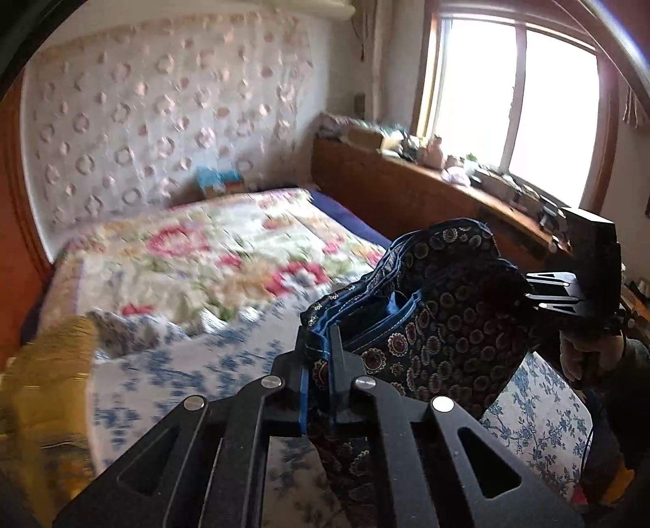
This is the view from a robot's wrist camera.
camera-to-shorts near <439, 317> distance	15.7 cm
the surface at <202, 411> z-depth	6.1 cm
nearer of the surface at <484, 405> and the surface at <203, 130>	The surface at <484, 405>
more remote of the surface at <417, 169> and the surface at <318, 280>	The surface at <417, 169>
